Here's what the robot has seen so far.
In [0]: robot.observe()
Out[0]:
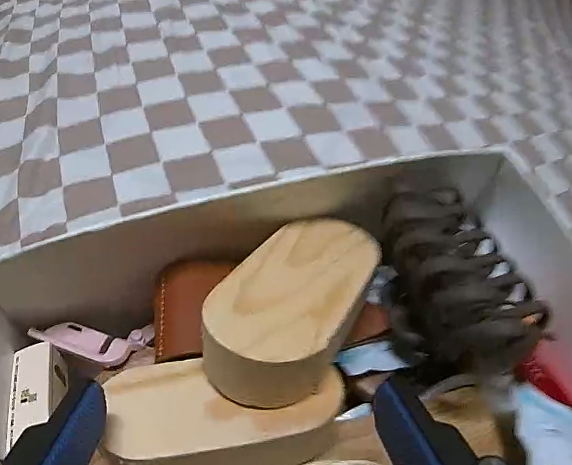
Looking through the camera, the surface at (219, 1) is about 0.485 metres away.
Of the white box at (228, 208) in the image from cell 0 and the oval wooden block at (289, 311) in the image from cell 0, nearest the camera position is the oval wooden block.
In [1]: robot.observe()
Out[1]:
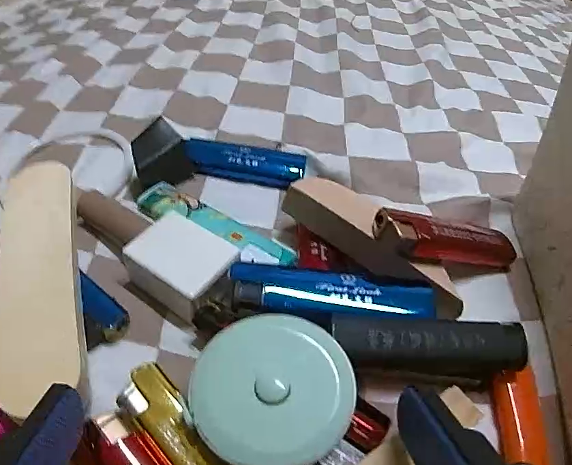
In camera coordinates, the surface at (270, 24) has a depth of 0.383 metres.
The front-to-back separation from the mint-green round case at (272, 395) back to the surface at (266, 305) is 0.037 metres.
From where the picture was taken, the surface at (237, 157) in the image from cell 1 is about 0.224 metres away.
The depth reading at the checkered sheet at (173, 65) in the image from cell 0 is 0.388 metres.
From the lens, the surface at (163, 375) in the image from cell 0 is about 0.133 metres away.
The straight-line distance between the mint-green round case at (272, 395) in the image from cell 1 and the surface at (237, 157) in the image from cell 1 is 0.143 metres.
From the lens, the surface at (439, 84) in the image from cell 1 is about 0.316 metres away.
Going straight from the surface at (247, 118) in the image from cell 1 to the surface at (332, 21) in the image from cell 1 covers 0.205 metres.
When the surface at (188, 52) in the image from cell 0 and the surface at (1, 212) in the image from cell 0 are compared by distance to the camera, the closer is the surface at (1, 212) in the image from cell 0.
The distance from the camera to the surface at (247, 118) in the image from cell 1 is 0.267 metres.
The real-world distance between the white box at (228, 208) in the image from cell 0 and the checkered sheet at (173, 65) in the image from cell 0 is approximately 0.291 metres.
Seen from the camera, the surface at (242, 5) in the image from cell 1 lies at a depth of 0.421 metres.
